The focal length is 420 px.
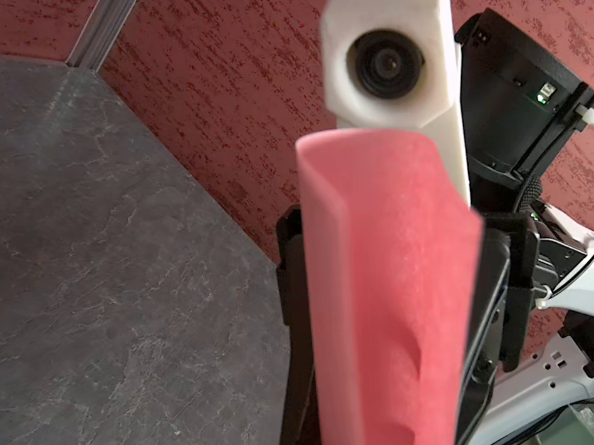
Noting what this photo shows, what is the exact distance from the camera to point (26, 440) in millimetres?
372

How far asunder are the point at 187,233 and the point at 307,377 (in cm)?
61.3

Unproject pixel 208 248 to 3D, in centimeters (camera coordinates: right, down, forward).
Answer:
(-13.5, 4.4, 71.2)

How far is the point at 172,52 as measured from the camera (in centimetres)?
82.1

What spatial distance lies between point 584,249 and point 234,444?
1.353 feet

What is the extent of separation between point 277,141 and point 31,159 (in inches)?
14.13

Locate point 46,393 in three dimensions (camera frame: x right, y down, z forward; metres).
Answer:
(-0.219, 0.146, 0.407)

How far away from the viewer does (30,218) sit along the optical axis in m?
0.536

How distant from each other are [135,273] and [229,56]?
402 mm

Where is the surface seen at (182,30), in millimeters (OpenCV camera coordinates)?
(-187, -305, 806)

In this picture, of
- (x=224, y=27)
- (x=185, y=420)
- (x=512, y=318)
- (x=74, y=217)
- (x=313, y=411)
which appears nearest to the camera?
(x=313, y=411)

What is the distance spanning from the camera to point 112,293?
532 mm

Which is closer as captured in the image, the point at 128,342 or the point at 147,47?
the point at 128,342

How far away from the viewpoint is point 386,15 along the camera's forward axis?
0.358ft

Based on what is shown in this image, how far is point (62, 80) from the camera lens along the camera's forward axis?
768mm

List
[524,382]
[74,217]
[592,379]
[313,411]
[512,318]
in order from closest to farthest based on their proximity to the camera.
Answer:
[313,411]
[512,318]
[592,379]
[524,382]
[74,217]

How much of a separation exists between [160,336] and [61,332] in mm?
103

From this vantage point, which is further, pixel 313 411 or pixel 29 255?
pixel 29 255

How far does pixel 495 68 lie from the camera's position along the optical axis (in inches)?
7.38

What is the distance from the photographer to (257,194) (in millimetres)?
830

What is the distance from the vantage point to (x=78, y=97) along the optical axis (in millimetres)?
764

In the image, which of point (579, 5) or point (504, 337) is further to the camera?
point (579, 5)

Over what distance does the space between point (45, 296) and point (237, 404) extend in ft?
0.766
